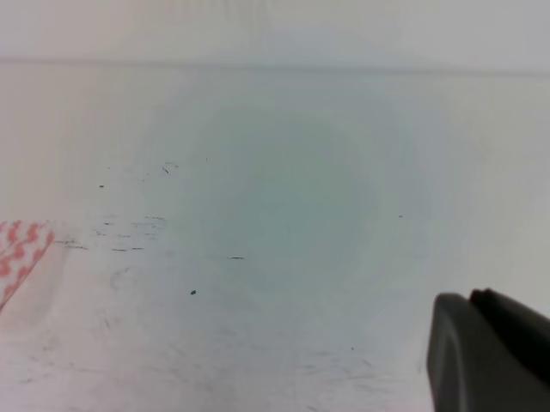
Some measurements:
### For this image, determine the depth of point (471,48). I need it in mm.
I'd say 615 millimetres.

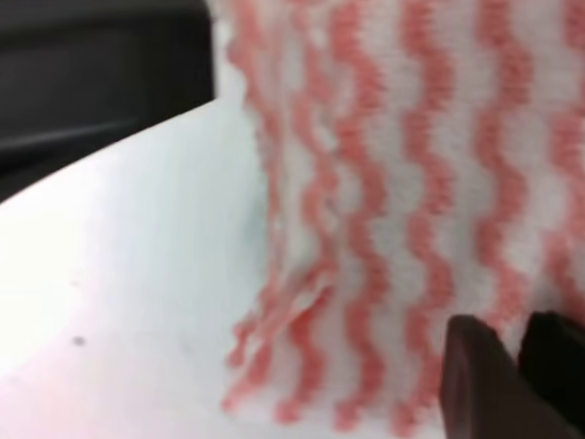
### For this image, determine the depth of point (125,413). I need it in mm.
I'd say 201 millimetres.

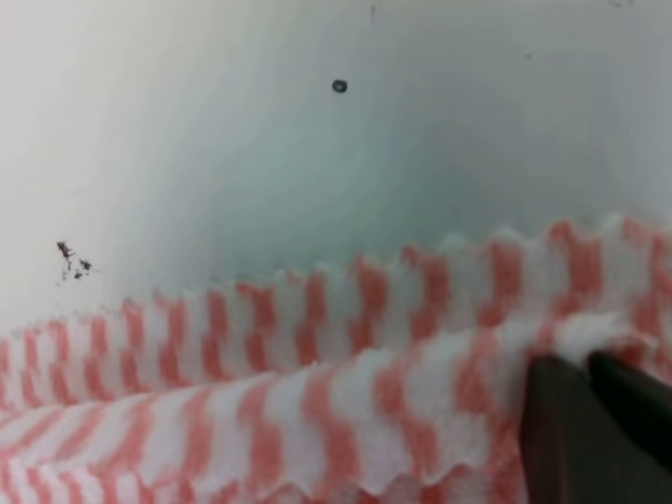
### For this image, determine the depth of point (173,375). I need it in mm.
I'd say 178 millimetres.

